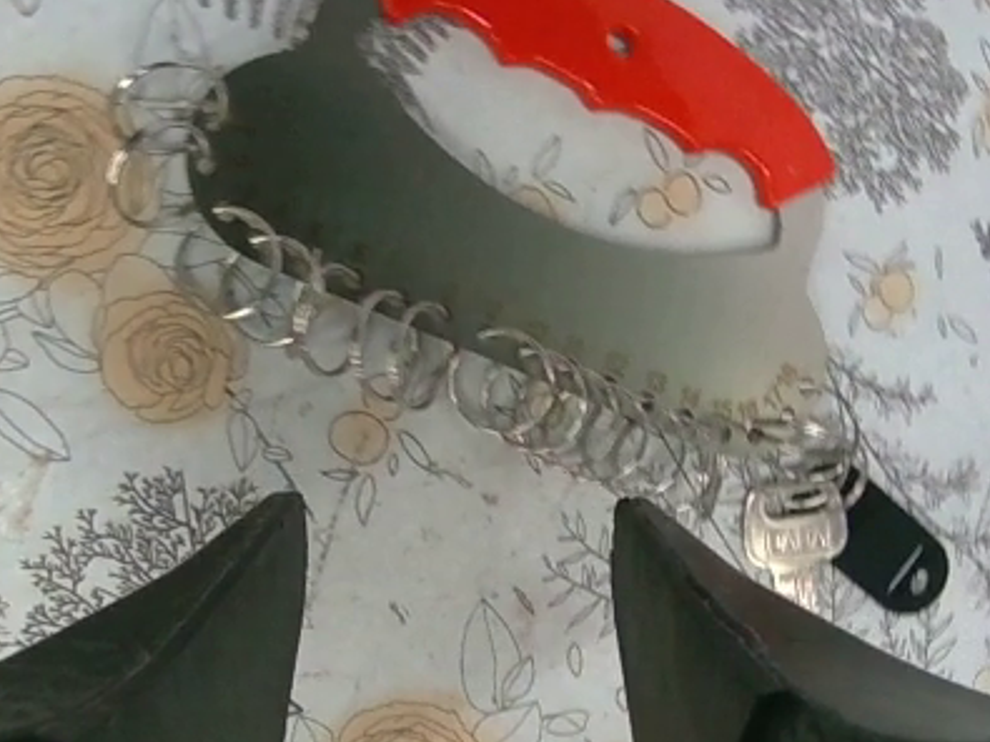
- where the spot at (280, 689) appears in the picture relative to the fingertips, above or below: Below.
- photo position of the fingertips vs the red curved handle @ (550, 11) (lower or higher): Lower.
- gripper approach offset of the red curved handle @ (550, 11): 11 centimeters.
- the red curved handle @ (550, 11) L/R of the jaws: Right.
